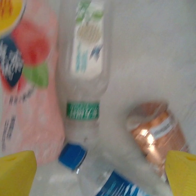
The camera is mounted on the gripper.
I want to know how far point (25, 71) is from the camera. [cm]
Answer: ~15.0 centimetres
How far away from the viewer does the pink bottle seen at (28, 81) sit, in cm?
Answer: ~15.2 centimetres
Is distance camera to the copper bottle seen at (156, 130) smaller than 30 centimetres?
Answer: Yes
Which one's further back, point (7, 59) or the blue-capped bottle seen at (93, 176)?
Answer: The blue-capped bottle seen at (93, 176)
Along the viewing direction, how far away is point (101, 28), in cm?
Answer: ~16.3 centimetres
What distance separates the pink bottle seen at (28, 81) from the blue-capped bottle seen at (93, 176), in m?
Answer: ~0.124 metres
